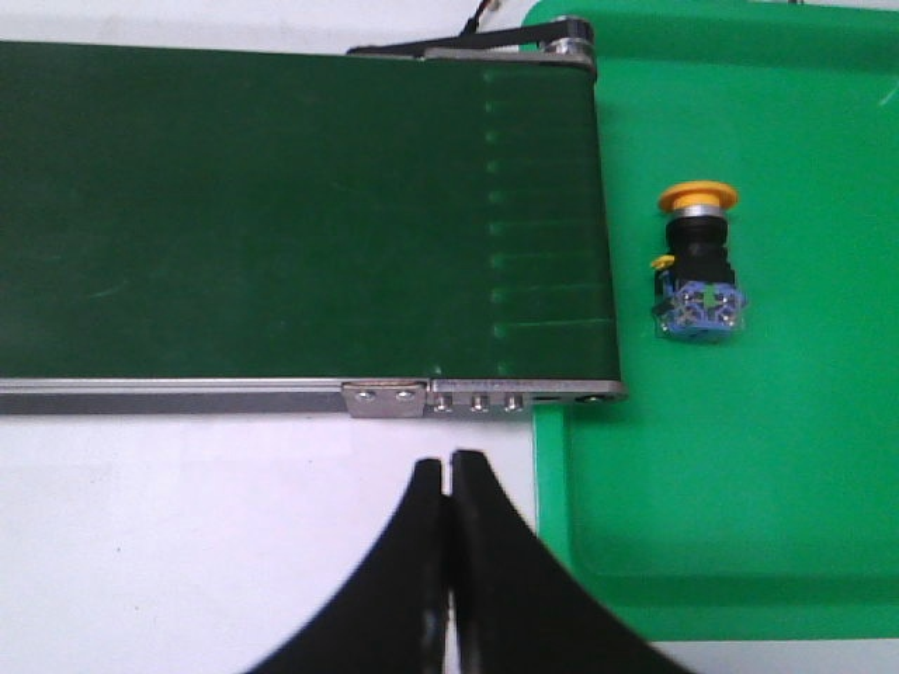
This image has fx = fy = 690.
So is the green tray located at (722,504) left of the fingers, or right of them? right
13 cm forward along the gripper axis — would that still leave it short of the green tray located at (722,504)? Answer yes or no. yes
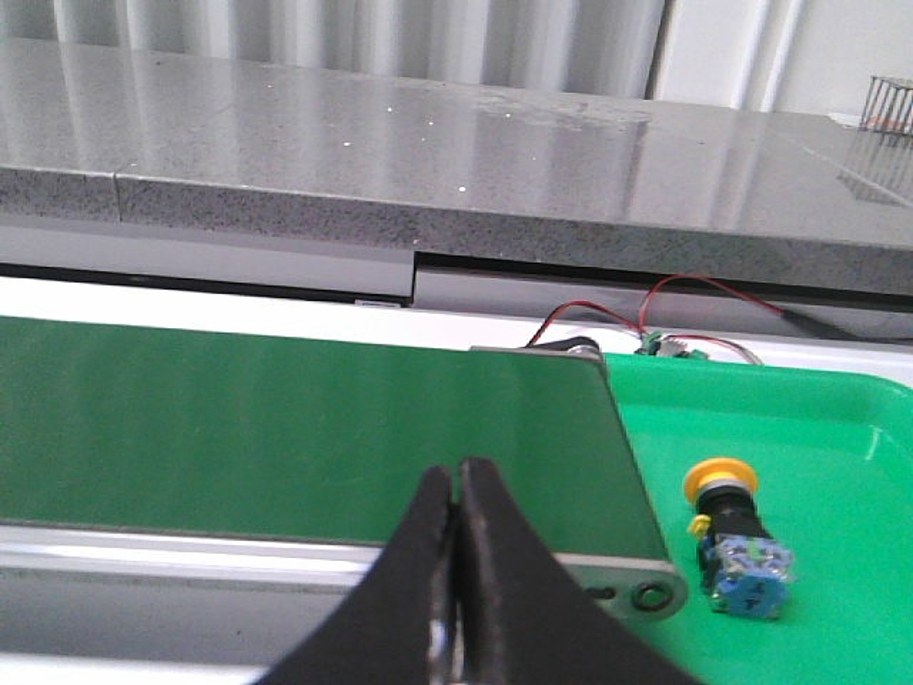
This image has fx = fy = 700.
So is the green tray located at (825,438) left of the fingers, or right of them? right
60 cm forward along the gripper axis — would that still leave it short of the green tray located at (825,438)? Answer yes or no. no
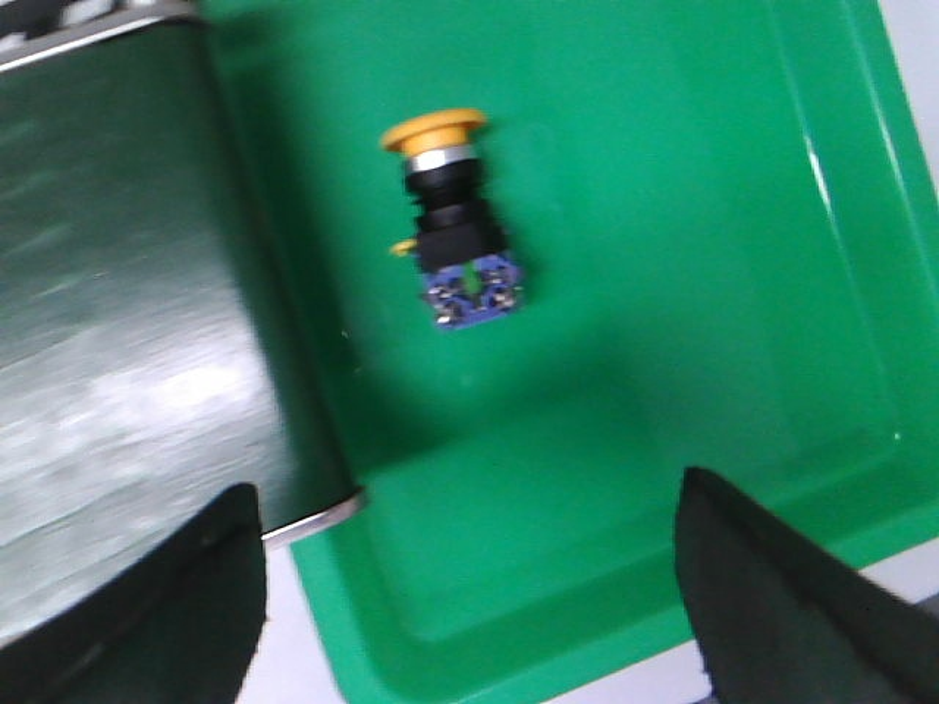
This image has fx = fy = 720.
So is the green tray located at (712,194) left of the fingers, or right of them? right
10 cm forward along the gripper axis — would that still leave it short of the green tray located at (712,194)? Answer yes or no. yes
